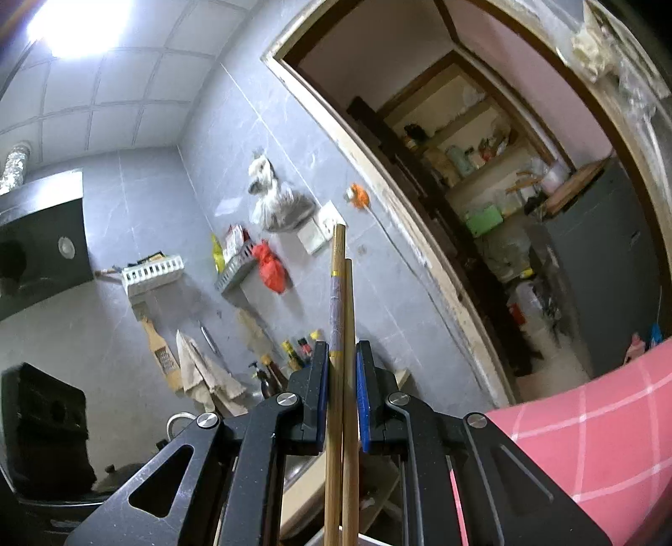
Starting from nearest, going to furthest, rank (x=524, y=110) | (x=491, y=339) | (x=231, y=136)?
(x=491, y=339), (x=231, y=136), (x=524, y=110)

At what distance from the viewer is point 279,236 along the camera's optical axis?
873mm

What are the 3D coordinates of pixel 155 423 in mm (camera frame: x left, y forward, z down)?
(602, 605, 463)

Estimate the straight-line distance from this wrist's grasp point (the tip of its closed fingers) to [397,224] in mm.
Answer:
572

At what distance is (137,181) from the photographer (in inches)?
36.00

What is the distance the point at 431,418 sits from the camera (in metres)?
0.065

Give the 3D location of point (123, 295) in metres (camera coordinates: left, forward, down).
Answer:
(0.797, 0.718, 0.044)

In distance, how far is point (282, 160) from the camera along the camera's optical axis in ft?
2.549

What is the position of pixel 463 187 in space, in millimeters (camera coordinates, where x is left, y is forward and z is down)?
(-889, 1597, -687)

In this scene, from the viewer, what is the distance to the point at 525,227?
3.413ft

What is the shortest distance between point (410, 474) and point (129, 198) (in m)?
1.347

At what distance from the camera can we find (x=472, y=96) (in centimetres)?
127.0

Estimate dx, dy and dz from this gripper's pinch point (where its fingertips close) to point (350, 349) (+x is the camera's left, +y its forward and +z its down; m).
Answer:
(-0.004, -0.020, -0.008)

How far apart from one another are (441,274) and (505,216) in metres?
1.231

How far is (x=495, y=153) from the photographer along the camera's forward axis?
136.8cm

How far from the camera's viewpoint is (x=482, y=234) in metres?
1.586

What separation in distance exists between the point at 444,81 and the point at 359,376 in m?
2.132

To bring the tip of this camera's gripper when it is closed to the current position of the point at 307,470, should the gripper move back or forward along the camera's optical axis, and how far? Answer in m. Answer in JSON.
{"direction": "forward", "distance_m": 0.343}

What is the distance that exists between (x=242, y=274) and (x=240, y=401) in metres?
0.490

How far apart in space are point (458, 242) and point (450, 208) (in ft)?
0.939

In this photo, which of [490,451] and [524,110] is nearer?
[490,451]

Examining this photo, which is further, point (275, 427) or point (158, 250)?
point (158, 250)

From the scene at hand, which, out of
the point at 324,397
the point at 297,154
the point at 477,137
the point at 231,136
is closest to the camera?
the point at 324,397

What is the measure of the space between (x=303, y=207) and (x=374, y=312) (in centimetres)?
37.4

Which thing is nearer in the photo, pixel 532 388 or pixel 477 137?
pixel 532 388

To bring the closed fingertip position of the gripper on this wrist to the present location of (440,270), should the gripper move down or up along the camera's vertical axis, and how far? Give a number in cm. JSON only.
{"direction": "up", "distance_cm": 7.0}

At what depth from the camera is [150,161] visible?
1004mm
